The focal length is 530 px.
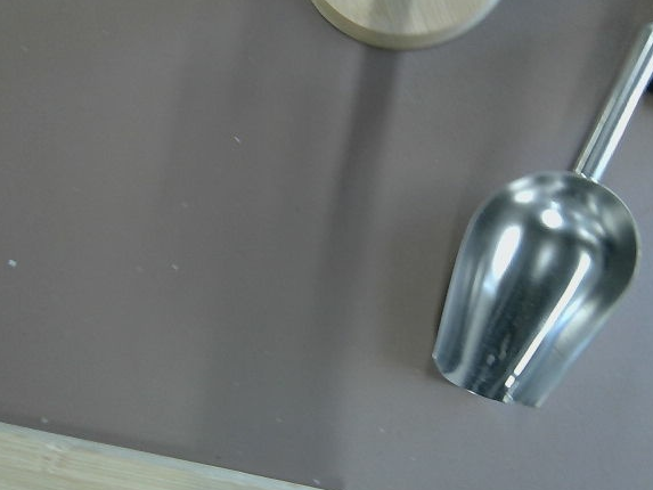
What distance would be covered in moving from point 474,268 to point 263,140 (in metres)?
0.162

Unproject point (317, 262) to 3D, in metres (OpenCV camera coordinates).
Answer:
(-0.006, 0.012, 0.349)

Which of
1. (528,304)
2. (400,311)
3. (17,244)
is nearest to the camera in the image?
(528,304)

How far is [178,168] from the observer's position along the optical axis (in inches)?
14.21

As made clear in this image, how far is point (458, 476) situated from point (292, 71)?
28.8 cm

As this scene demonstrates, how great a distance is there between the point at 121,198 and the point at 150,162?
1.26 inches

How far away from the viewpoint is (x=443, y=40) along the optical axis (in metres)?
0.350

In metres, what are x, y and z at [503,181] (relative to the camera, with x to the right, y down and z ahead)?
(0.116, -0.042, 0.343)

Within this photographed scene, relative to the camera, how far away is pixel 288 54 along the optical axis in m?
0.360

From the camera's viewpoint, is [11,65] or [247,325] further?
[11,65]

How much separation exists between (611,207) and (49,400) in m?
0.373

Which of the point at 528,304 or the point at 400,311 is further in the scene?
the point at 400,311

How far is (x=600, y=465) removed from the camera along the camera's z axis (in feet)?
1.073

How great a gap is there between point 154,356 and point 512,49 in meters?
0.314

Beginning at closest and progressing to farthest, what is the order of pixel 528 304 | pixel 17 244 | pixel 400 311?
pixel 528 304 → pixel 400 311 → pixel 17 244

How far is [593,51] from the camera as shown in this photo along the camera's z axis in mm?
344

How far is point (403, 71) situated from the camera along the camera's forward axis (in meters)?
0.353

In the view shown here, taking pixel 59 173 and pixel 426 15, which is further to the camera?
pixel 59 173

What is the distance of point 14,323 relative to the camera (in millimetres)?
363

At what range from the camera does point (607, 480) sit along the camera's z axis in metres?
0.326

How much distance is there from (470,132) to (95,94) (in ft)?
0.849

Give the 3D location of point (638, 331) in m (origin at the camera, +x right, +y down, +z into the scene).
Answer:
(0.199, 0.055, 0.331)

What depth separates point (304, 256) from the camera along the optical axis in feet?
1.149
